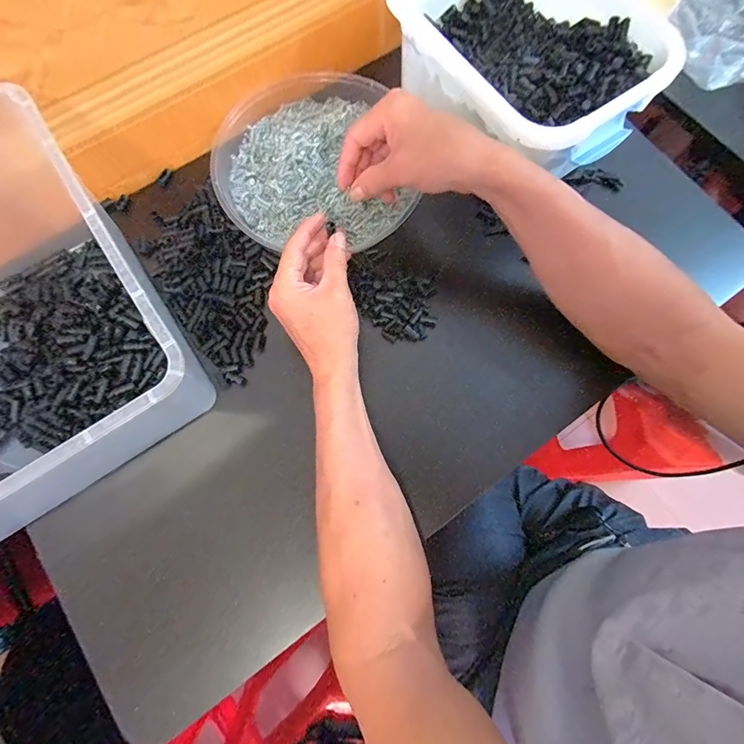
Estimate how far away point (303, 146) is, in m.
0.400
